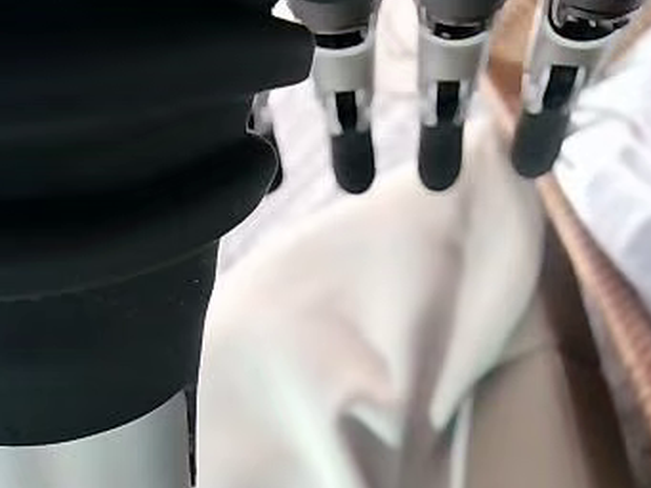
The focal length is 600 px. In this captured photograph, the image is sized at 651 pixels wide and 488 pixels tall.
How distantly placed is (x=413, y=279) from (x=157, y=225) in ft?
0.83

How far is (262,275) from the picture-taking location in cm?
32.7

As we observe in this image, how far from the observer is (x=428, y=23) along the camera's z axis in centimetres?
14.4

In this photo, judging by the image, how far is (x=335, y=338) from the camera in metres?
0.29

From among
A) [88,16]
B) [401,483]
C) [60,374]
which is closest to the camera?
[88,16]

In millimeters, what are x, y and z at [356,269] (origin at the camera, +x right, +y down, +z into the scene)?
(16, 14, 318)

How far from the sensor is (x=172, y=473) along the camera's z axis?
0.321ft

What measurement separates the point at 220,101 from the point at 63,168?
1.8 cm

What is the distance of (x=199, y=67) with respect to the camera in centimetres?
6.5

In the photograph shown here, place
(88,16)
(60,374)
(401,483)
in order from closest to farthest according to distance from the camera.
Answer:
(88,16)
(60,374)
(401,483)

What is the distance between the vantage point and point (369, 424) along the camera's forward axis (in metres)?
0.27

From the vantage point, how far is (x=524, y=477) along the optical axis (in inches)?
10.52

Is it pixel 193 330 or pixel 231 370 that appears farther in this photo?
pixel 231 370

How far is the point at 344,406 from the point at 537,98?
0.17 meters

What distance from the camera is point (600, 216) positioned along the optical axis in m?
0.31

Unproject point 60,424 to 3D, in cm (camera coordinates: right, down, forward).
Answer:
(-3.8, 2.6, 8.5)

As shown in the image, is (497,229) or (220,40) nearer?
(220,40)

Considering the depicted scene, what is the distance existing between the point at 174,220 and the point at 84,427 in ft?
0.12

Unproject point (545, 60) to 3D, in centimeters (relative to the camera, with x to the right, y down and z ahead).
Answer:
(5.0, -4.1, 14.3)

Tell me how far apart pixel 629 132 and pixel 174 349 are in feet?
1.03

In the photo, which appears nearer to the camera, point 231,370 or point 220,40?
point 220,40

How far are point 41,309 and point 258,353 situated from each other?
0.22 meters

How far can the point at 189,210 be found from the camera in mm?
74
